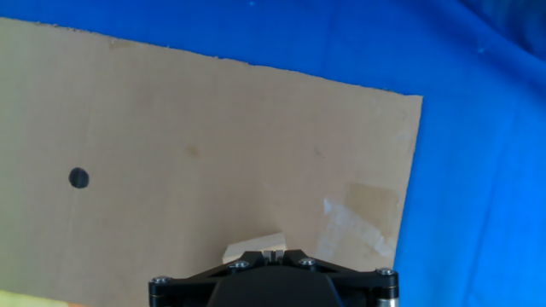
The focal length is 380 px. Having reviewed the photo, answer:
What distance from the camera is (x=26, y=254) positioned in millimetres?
414

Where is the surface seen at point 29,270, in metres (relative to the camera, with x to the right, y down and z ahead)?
(-0.265, 0.120, 0.414)

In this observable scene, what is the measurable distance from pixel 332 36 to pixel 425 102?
5.04 inches

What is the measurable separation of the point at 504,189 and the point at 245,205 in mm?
292

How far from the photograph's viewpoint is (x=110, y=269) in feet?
1.37

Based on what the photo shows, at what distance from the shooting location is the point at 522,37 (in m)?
0.43

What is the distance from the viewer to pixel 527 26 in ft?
1.43

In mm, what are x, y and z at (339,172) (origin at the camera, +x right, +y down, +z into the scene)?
(71, 15, 427)

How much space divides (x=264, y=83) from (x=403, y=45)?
162mm

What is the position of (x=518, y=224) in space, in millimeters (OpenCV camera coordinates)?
(273, 74, 436)

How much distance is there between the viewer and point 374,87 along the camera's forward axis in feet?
1.42

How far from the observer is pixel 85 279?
0.41m

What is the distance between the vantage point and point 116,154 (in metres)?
0.42

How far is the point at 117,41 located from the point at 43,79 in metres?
0.09

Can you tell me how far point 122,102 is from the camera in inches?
16.55

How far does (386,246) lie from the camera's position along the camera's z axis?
16.82 inches

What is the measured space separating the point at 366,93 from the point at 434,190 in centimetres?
13.3

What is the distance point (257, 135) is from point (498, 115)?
0.27m
